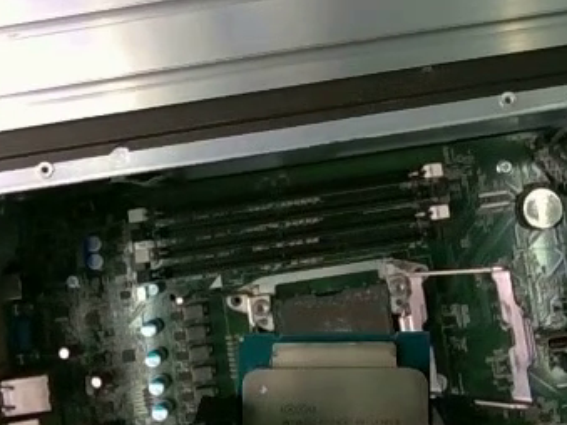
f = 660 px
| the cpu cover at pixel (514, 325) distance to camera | 33.4 centimetres |
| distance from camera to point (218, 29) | 36.9 centimetres |
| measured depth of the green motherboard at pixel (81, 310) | 34.5 centimetres |
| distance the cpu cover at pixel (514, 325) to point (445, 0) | 18.0 centimetres |
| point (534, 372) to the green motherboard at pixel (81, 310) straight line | 23.2 centimetres |
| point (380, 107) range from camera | 19.2 centimetres |
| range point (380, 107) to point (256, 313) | 16.8 centimetres |
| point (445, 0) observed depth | 36.3 centimetres |
